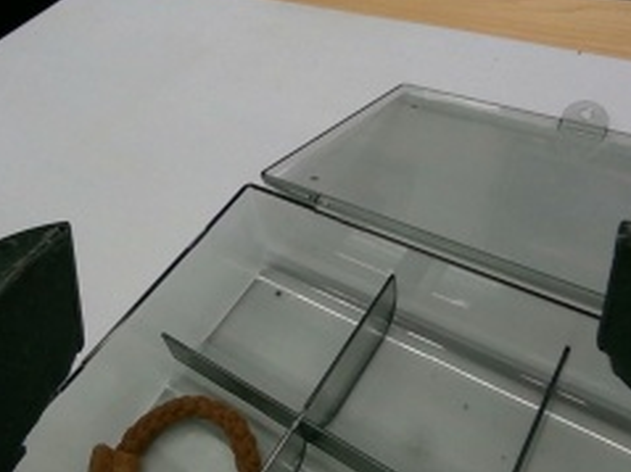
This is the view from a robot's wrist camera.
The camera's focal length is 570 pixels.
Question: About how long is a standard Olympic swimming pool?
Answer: A standard Olympic swimming pool is 50 metres long.

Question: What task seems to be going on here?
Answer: Placing or picking up a small item in a divided box

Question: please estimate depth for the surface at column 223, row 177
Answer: approx. 286 millimeters

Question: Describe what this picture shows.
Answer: An open, see-through plastic box with dividers sits on a white surface, with a brown braided loop in one compartment and dark gripper fingers at the left and right edges.

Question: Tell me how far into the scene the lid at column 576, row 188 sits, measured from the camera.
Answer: approx. 244 millimeters

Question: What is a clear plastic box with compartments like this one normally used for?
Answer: It is used for storing and sorting small items.

